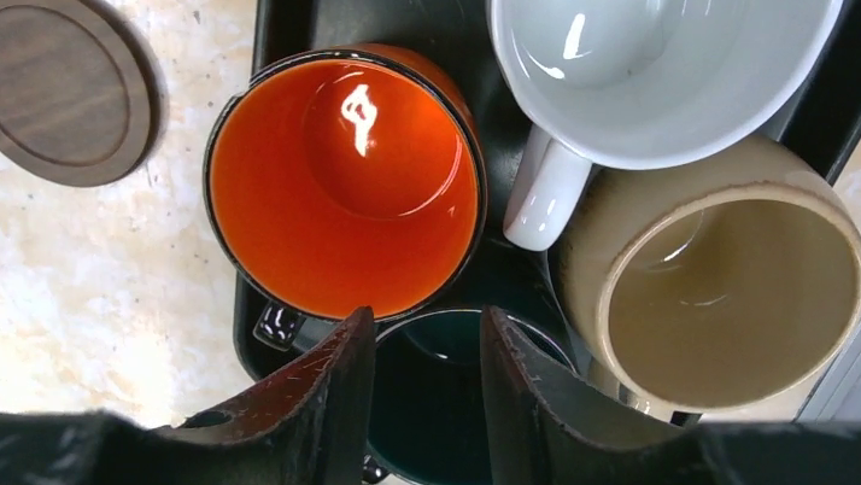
Could you tell me the width of the orange mug @ (346, 187)? Round it. Don't use digits.
nine centimetres
